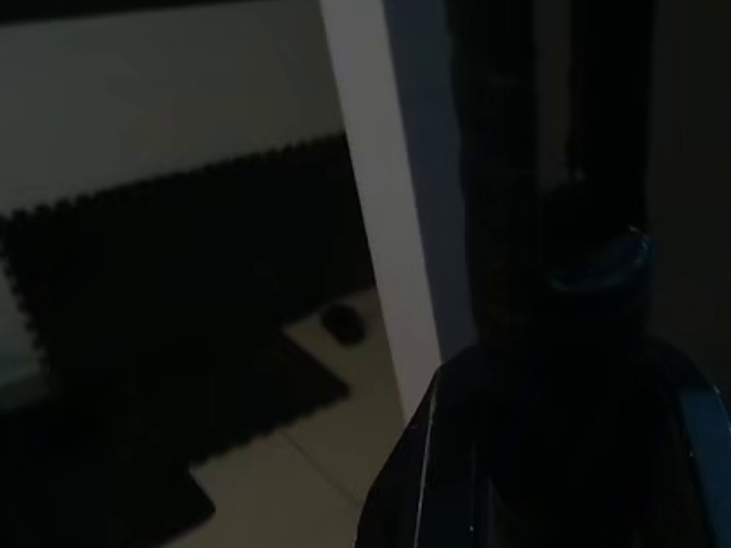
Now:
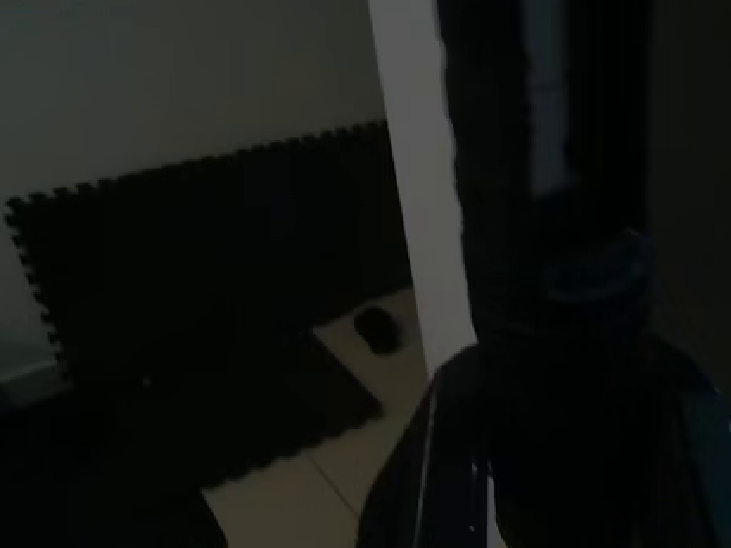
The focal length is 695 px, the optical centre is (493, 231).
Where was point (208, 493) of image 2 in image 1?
[193, 470]
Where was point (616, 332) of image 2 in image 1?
on the gripper
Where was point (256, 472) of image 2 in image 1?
[238, 450]
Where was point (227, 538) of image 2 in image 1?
[213, 503]
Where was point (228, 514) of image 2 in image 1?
[216, 485]
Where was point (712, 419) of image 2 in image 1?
on the gripper
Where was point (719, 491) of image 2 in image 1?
on the gripper
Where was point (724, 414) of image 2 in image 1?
on the gripper
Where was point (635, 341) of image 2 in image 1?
on the gripper
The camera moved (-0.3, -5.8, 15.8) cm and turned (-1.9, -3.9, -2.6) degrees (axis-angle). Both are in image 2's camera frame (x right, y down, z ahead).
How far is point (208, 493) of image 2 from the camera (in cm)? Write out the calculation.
In image 1: (193, 470)
Lens distortion: small
Without the rotation = (193, 470) rotated by (1.9, 3.9, 2.6) degrees = (241, 426)
Disparity in y = 426 - 493 = -67 px
Pixels from centre = 426 - 231 = 195 px
Depth = (focal length · move down - pixels from centre · move ahead) / disparity = (695 · (-5.8) - 195 · 15.8) / (-67) = (-4031 - 3081) / (-67) = -7112 / (-67) = 106.1 cm
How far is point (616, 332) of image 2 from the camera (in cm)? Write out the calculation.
In image 1: it moves with the camera, so can't triangulate
Depth by eye ≈ 7.7 cm
